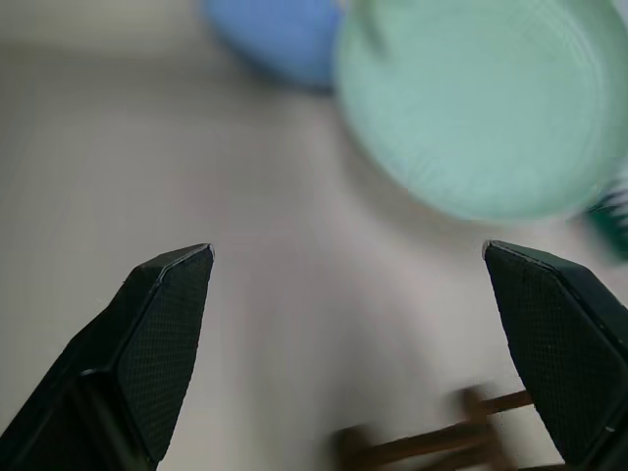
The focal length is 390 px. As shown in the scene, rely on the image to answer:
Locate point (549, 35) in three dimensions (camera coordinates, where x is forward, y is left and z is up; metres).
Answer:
(0.257, -0.163, 0.135)

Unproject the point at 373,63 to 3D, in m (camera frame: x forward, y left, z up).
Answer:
(0.274, -0.046, 0.123)

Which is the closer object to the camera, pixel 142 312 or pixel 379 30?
pixel 142 312

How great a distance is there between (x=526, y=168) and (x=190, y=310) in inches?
9.80

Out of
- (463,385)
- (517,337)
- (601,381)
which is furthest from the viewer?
(463,385)

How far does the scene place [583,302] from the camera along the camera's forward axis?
0.066m

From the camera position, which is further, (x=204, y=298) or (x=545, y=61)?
(x=545, y=61)

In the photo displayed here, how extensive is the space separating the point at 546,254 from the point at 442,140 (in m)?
0.196

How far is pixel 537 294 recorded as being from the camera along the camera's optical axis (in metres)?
0.078

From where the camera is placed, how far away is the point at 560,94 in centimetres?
25.7

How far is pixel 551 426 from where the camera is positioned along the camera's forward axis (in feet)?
0.239

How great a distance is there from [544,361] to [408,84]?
9.21 inches

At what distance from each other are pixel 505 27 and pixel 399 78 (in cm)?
7.8

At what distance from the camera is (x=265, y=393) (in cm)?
19.0

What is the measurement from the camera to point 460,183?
0.259 meters

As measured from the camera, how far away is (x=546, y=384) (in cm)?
7.5

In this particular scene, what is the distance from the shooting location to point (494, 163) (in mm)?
258

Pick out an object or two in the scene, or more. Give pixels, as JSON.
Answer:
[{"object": "green plate", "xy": [490, 109]}]
